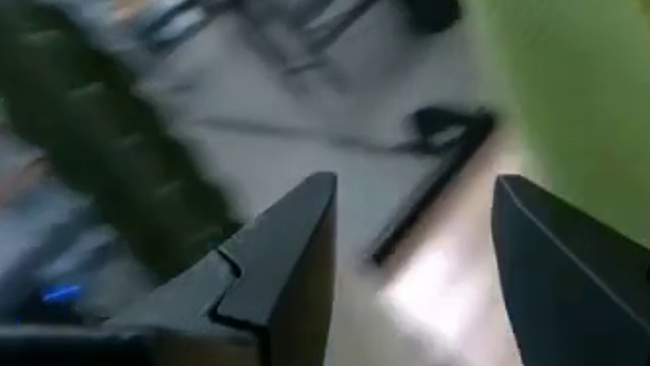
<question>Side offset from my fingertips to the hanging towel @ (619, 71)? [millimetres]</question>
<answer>37 millimetres to the right.</answer>
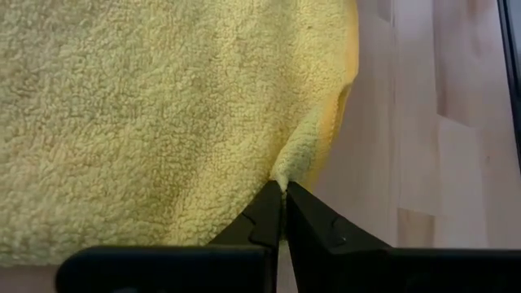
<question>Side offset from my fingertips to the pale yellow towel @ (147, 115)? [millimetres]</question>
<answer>54 millimetres to the left.</answer>
